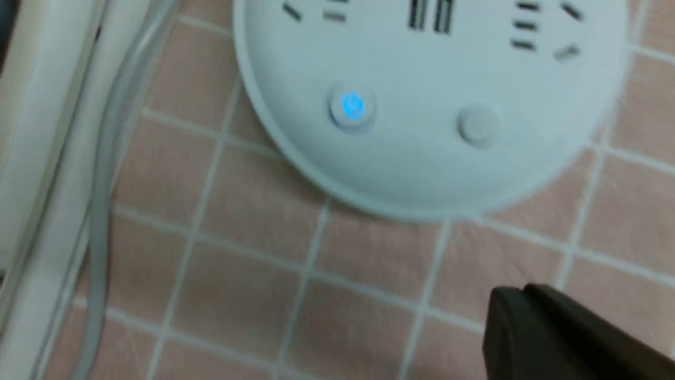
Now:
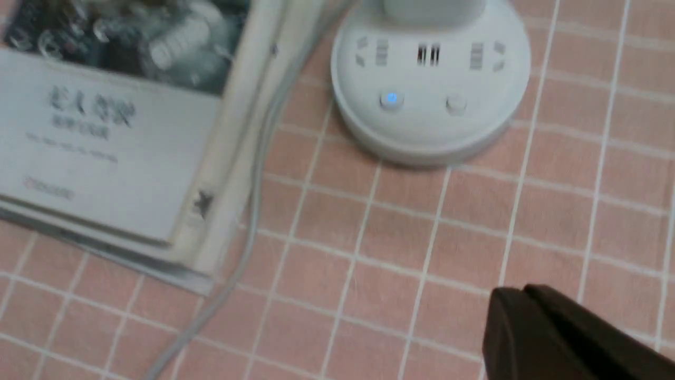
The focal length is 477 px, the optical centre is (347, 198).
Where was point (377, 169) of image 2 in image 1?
[322, 213]
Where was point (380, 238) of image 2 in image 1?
[321, 335]
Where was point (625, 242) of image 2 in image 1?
out of view
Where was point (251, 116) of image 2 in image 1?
[83, 98]
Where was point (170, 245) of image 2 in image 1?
out of view
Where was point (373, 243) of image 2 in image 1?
[309, 344]
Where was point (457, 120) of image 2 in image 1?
[478, 159]
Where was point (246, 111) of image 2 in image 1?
[62, 98]
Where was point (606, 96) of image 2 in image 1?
out of view
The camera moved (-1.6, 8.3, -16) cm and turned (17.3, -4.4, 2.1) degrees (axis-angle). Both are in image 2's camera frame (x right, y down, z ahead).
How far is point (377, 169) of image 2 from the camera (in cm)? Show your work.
In image 1: (322, 213)
Lens distortion: small
Without the rotation = (322, 213) rotated by (-17.3, 4.4, -2.1) degrees = (362, 363)
Shift in y = 363 - 169 = 194 px
Pixels from centre = 363 - 198 = 165 px
Depth = (focal length · move down - pixels from centre · move ahead) / shift = (477 · 8.3 - 165 · (-16)) / 194 = (3959.1 - (-2640)) / 194 = 6599.1 / 194 = 34.0 cm
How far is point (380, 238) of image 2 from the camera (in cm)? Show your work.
In image 1: (321, 335)
Lens distortion: small
Without the rotation = (321, 335) rotated by (-17.3, 4.4, -2.1) degrees = (366, 512)
Shift in y = 512 - 238 = 274 px
Pixels from centre = 512 - 198 = 314 px
Depth = (focal length · move down - pixels from centre · move ahead) / shift = (477 · 8.3 - 314 · (-16)) / 274 = (3959.1 - (-5024)) / 274 = 8983.1 / 274 = 32.8 cm
